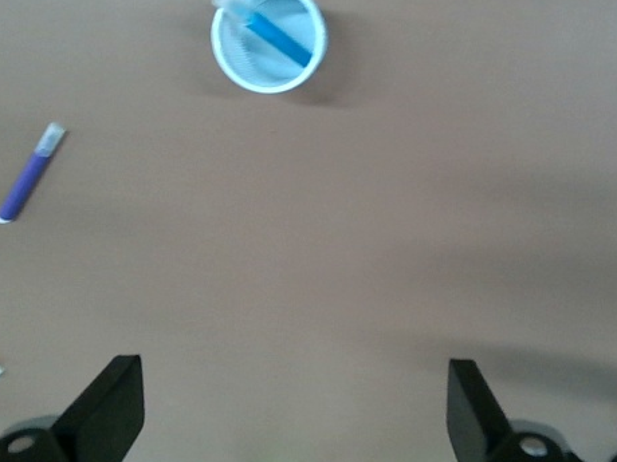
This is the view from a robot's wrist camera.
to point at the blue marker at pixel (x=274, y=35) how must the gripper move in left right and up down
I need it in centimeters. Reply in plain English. The planar move that aligns the end effector with the blue marker at pixel (x=274, y=35) is 3.9 centimetres to the left and 15.4 centimetres up.
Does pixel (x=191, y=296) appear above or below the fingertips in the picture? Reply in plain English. Pixel (x=191, y=296) appears above the fingertips in the picture.
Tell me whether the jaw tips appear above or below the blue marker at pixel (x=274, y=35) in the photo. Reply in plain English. The jaw tips appear below the blue marker at pixel (x=274, y=35) in the photo.
